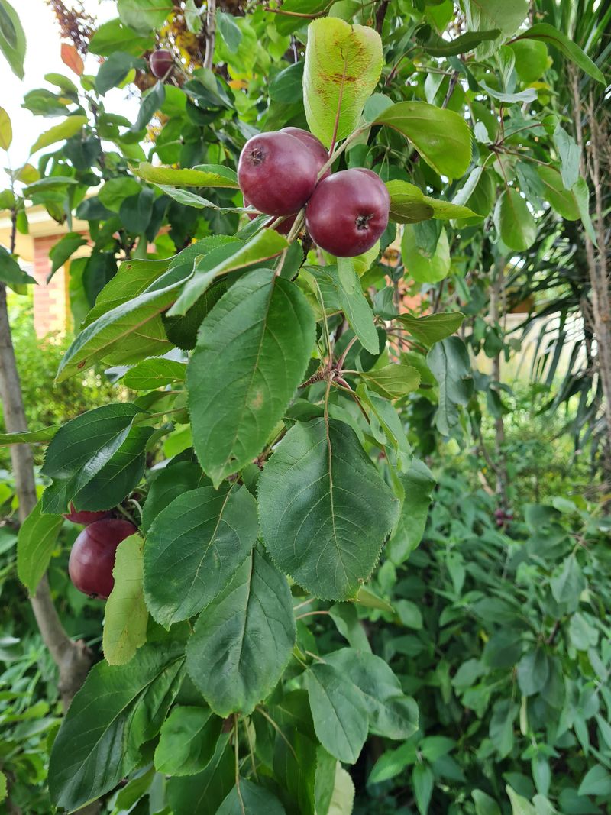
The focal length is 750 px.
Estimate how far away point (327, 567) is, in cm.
37.7
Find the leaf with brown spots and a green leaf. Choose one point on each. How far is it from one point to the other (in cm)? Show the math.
Leaf with brown spots: pixel (339, 74), depth ≈ 36.5 cm
Green leaf: pixel (247, 368), depth ≈ 32.9 cm
Gap across the image ≈ 15.1 cm
Depth gap = 36.5 - 32.9 = 3.6 cm
Distance = √(gap across the image² + depth gap²) = √(15.1² + 3.6²) = 15.5 cm
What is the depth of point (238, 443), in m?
0.32
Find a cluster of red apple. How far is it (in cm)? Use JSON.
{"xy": [322, 197], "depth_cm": 36.2}
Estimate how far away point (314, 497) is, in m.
0.39
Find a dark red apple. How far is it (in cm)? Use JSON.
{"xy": [348, 211], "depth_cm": 35.2}
